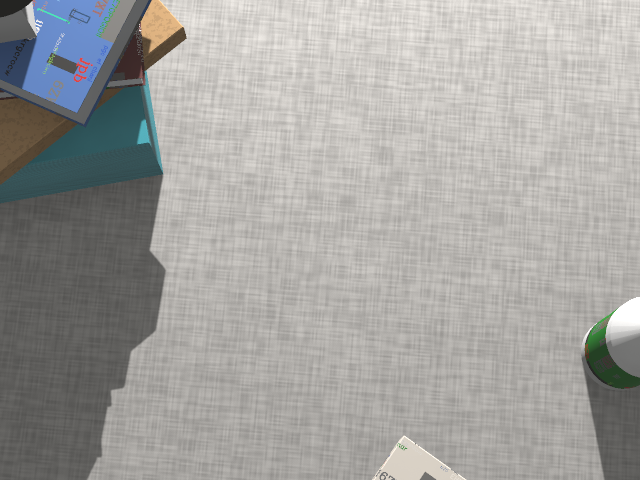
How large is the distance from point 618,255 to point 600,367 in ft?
0.38

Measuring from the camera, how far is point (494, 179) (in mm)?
1055

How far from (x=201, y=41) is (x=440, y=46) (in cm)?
21.5

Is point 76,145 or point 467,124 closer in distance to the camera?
point 76,145

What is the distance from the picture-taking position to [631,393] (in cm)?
101.3

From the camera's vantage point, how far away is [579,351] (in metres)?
1.02

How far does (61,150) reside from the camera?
0.97 m

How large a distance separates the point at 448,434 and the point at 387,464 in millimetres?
87

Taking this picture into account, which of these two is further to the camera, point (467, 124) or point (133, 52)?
point (467, 124)

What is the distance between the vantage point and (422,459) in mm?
940

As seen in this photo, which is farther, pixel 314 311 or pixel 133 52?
pixel 314 311

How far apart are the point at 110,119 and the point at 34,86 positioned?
0.286ft

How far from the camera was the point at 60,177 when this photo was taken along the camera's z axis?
101.1cm

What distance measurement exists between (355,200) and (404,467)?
242mm

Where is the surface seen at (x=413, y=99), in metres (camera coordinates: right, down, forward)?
(0.083, -0.125, 1.072)

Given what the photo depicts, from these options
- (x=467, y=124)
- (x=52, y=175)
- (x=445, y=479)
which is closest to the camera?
(x=445, y=479)

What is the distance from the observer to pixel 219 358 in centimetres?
102.0

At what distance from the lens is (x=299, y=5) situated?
1092 mm

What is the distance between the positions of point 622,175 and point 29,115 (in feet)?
1.66

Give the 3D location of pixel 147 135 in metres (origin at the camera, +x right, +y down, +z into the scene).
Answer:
(-0.139, -0.084, 0.969)

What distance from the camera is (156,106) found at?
1.07 m

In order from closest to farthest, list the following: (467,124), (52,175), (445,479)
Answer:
(445,479) < (52,175) < (467,124)

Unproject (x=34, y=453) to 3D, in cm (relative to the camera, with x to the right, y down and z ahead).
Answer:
(-23.7, 17.7, 100.2)
